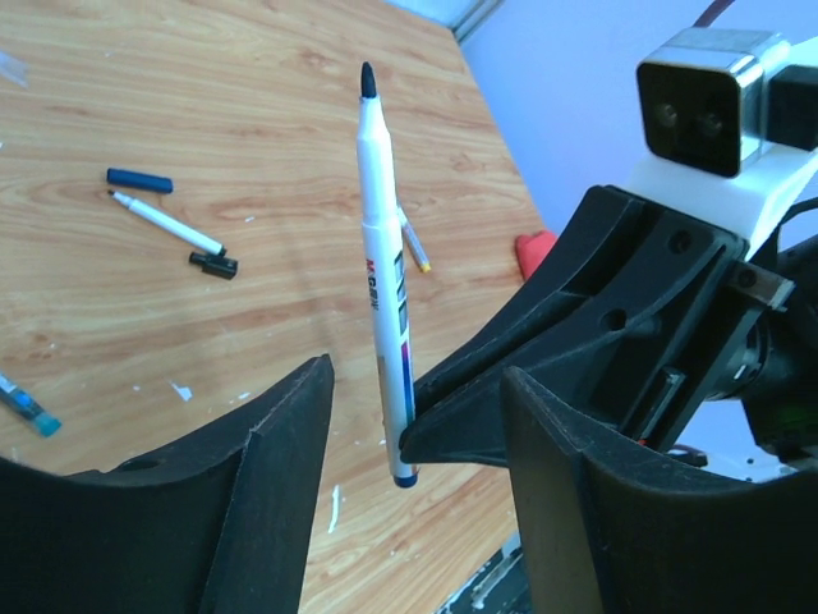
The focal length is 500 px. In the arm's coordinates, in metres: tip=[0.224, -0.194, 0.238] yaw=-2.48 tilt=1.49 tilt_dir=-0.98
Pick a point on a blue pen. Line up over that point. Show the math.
Blue pen: pixel (15, 397)
Going straight down, the gripper lands at: (408, 376)
Gap right in the picture ≈ -0.091 m
Gap up in the picture ≈ 0.035 m (as if seen from straight overhead; perspective puts the point's pixel below the landing spot)
Picture right, in the arm's axes = (cos(yaw), sin(yaw)) = (cos(-2.48), sin(-2.48)) = (-0.789, -0.614)
Picture up, in the arm's axes = (-sin(yaw), cos(yaw)) = (0.614, -0.789)
Move = gap right * picture right + gap up * picture up = -0.091 * (-0.789, -0.614) + 0.035 * (0.614, -0.789) = (0.093, 0.028) m
Target = tip + move = (0.224, -0.194) + (0.093, 0.028) = (0.317, -0.166) m
Distance to move = sqrt(0.093^2 + 0.028^2) = 0.097 m
Lined up before the move (within 0.02 m)? 0.097 >= 0.02, so no
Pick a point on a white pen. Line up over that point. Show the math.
White pen: pixel (376, 166)
Going straight down, the gripper lands at: (408, 376)
Gap right in the picture ≈ -0.044 m
Gap up in the picture ≈ 0.024 m
Picture right, in the arm's axes = (cos(yaw), sin(yaw)) = (cos(-2.48), sin(-2.48)) = (-0.789, -0.614)
Picture up, in the arm's axes = (-sin(yaw), cos(yaw)) = (0.614, -0.789)
Move = gap right * picture right + gap up * picture up = -0.044 * (-0.789, -0.614) + 0.024 * (0.614, -0.789) = (0.049, 0.008) m
Target = tip + move = (0.224, -0.194) + (0.049, 0.008) = (0.273, -0.186) m
Distance to move = sqrt(0.049^2 + 0.008^2) = 0.050 m
Lined up before the move (within 0.02 m)? 0.050 >= 0.02, so no
